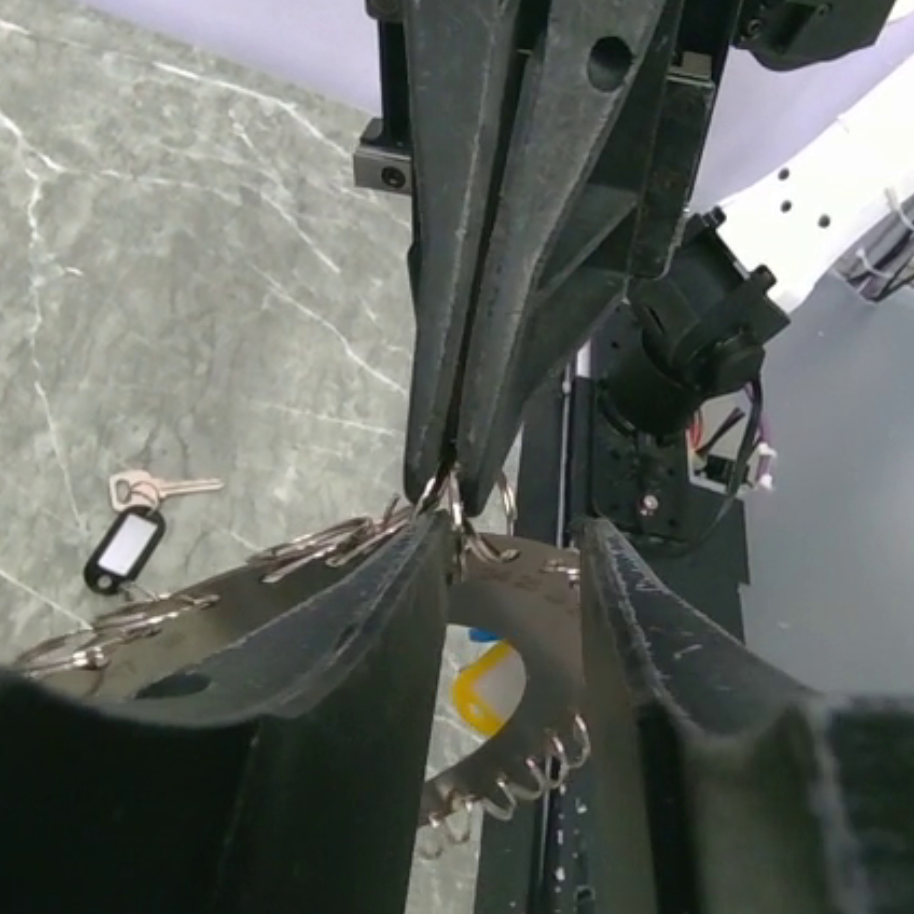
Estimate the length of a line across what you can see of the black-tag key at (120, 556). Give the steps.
Physical size ≈ 4.6 cm
Edges: (97, 591), (152, 508)
Size in the image = √((152 - 97)² + (591 - 508)²) = 100 px
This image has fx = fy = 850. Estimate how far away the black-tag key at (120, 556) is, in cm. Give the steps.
Depth = focal length · physical size / size in the image = 850 · 4.6 / 100 = 39.1 cm
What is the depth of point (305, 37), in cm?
68.3
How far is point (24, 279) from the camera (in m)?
0.466
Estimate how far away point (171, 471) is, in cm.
43.4
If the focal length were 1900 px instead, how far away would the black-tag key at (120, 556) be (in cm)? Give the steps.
Depth = focal length · physical size / size in the image = 1900 · 4.6 / 100 = 87.4 cm
